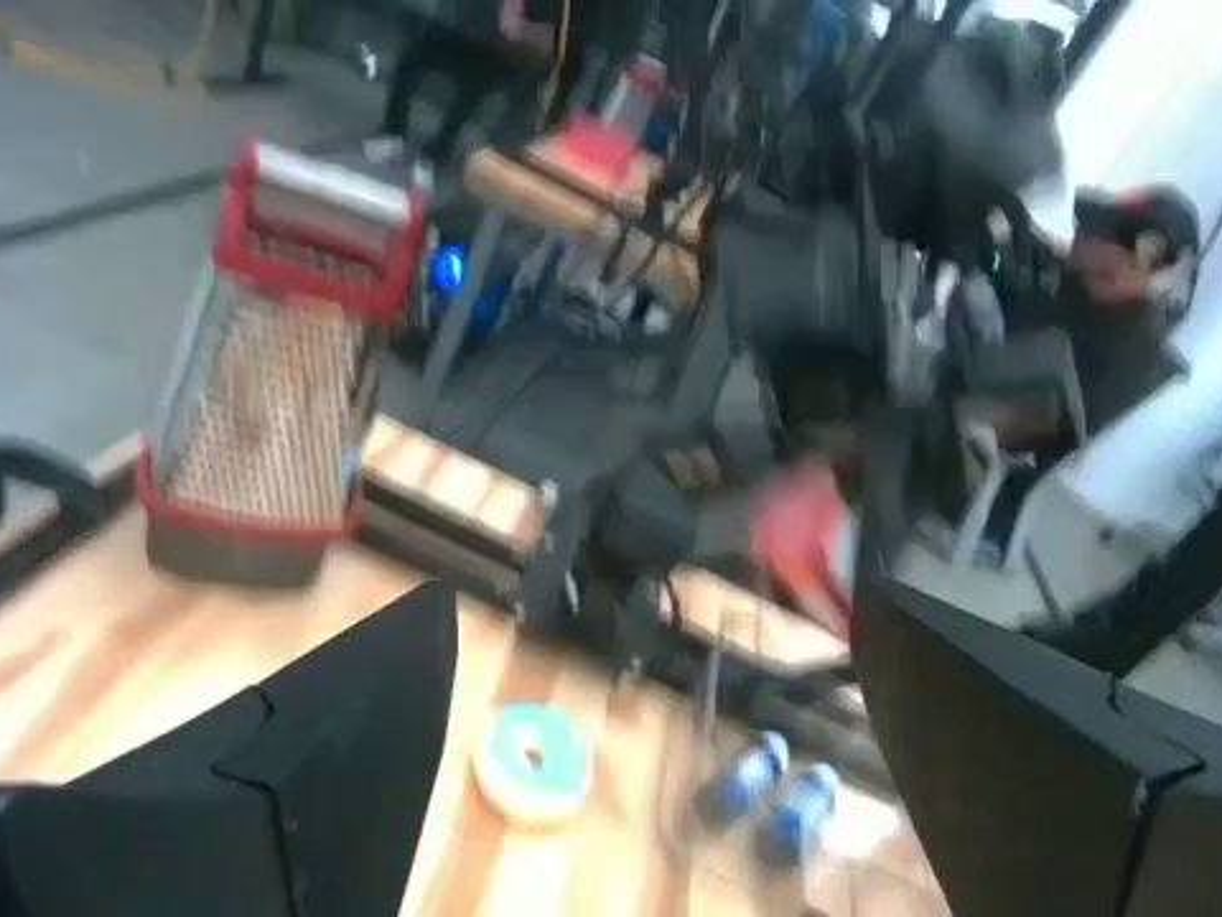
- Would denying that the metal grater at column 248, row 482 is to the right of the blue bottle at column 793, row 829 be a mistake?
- No.
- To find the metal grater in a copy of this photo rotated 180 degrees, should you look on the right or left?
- Right.
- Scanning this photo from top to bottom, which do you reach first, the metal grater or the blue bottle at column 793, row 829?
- The metal grater.
